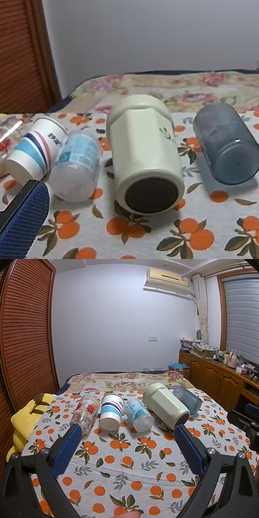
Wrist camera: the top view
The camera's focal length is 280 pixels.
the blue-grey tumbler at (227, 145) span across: 6.2 centimeters
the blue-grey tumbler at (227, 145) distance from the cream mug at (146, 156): 9.2 centimeters
